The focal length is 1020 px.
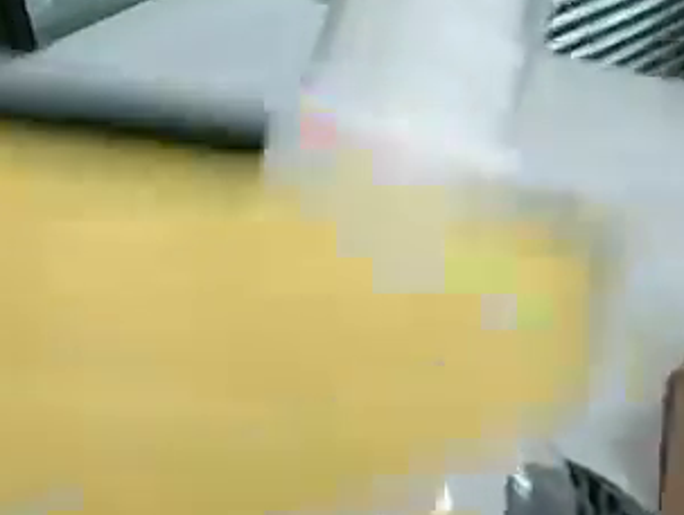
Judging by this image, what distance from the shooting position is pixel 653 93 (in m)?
0.536

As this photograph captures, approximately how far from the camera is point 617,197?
44.5 centimetres

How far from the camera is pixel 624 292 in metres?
0.377

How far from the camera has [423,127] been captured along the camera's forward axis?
0.080m

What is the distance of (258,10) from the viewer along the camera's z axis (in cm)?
74.0

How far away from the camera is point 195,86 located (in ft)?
2.031

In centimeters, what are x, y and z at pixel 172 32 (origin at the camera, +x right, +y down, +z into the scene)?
(-11.4, -15.2, 71.3)

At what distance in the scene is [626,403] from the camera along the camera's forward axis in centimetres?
31.9

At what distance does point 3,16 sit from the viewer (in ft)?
2.323

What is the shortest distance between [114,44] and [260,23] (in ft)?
0.326

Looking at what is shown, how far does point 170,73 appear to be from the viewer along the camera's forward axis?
2.112 ft

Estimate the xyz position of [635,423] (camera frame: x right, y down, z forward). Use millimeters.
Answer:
(92, 52, 311)

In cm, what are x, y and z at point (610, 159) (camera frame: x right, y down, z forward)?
(12.6, -4.6, 47.7)
